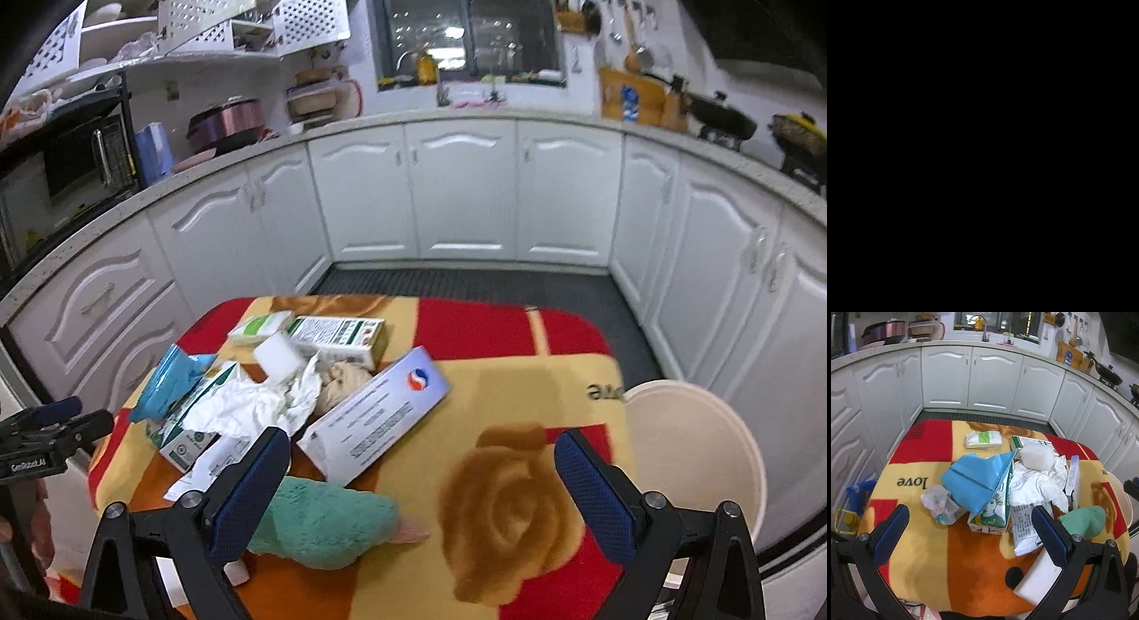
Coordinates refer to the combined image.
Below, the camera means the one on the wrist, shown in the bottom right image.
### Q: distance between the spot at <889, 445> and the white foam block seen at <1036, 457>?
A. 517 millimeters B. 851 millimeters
B. 851 millimeters

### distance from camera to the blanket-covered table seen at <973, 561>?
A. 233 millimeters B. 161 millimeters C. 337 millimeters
B. 161 millimeters

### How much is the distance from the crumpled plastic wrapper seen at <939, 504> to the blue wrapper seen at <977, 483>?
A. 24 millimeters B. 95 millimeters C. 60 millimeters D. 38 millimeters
C. 60 millimeters

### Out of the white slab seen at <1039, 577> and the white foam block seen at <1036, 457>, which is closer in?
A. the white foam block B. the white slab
B. the white slab

